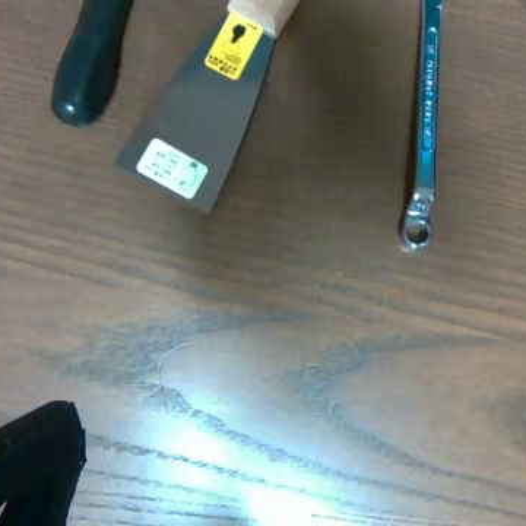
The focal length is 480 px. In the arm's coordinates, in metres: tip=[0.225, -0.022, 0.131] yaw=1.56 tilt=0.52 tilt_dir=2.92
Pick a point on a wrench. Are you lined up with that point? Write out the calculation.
Wrench: pixel (417, 219)
Where the gripper would land: (278, 347)
Gap right in the image ≈ 0.068 m
Gap up in the image ≈ 0.065 m
Image right, in the arm's axes = (cos(yaw), sin(yaw)) = (cos(1.56), sin(1.56)) = (0.011, 1.000)
Image up, in the arm's axes = (-sin(yaw), cos(yaw)) = (-1.000, 0.011)
Move = gap right × image right + gap up × image up = 0.068 × (0.011, 1.000) + 0.065 × (-1.000, 0.011) = (-0.064, 0.069) m
New position = tip + move = (0.225, -0.022) + (-0.064, 0.069) = (0.161, 0.047) m
Distance to move = √((-0.064)² + 0.069²) = 0.094 m
Lined up (within 0.02 m)? 0.094 ≥ 0.02, so no
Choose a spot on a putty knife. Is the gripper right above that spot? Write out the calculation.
Putty knife: pixel (180, 151)
Where the gripper would land: (278, 347)
Gap right in the image ≈ -0.049 m
Gap up in the image ≈ 0.094 m
Image right, in the arm's axes = (cos(yaw), sin(yaw)) = (cos(1.56), sin(1.56)) = (0.011, 1.000)
Image up, in the arm's axes = (-sin(yaw), cos(yaw)) = (-1.000, 0.011)
Move = gap right × image right + gap up × image up = -0.049 × (0.011, 1.000) + 0.094 × (-1.000, 0.011) = (-0.095, -0.048) m
New position = tip + move = (0.225, -0.022) + (-0.095, -0.048) = (0.130, -0.070) m
Distance to move = √((-0.095)² + (-0.048)²) = 0.106 m
Lined up (within 0.02 m)? 0.106 ≥ 0.02, so no
